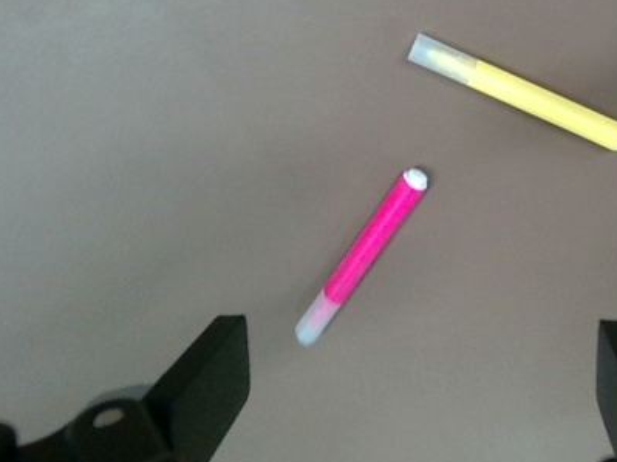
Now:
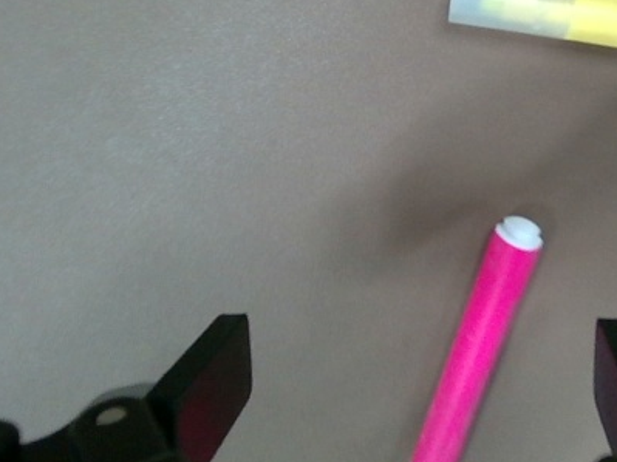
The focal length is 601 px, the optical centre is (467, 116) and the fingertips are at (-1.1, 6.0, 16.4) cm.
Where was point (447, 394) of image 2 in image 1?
[354, 255]
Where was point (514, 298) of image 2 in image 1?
[404, 213]
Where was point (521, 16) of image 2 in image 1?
[446, 67]
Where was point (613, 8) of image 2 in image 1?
[495, 76]
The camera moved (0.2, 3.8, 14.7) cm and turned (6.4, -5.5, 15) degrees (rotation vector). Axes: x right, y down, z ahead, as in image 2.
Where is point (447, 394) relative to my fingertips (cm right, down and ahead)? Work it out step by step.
In image 1: (354, 255)
Lens distortion: small
Without the rotation = (354, 255) rotated by (-6.4, 5.5, -15) degrees = (459, 343)
Disparity in y = 343 − 394 = -51 px
Pixels from centre = 343 − 116 = 227 px
Depth = (focal length × move down − pixels from centre × move ahead) / disparity = (601 × 3.8 − 227 × 14.7) / (-51) = (2283.8 − 3336.9) / (-51) = -1053.1 / (-51) = 20.6 cm
Right of the camera = (x − centre x) × depth / focal length = (447 − 467) × 20.6 / 601 = -0.7 cm
Down from the camera = (y − centre y) × depth / focal length = (394 − 116) × 20.6 / 601 = 9.5 cm
Offset = (right, down, depth) − fingertips = (-0.7, 9.5, 20.6) − (-1.1, 6.0, 16.4) = (0.4, 3.5, 4.2) cm
Between the fingers? no
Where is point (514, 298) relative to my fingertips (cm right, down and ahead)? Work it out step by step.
In image 1: (404, 213)
Lens distortion: small
Without the rotation = (404, 213) rotated by (-6.4, 5.5, -15) degrees = (497, 288)
Disparity in x = 497 − 514 = -17 px
Pixels from centre = 497 − 467 = 30 px
Depth = (focal length × move right − pixels from centre × move ahead) / disparity = (601 × 0.2 − 30 × 14.7) / (-17) = (120.2 − 441) / (-17) = -320.8 / (-17) = 18.9 cm
Right of the camera = (x − centre x) × depth / focal length = (514 − 467) × 18.9 / 601 = 1.5 cm
Down from the camera = (y − centre y) × depth / focal length = (298 − 116) × 18.9 / 601 = 5.7 cm
Offset = (right, down, depth) − fingertips = (1.5, 5.7, 18.9) − (-1.1, 6.0, 16.4) = (2.6, -0.3, 2.5) cm
Between the fingers? no
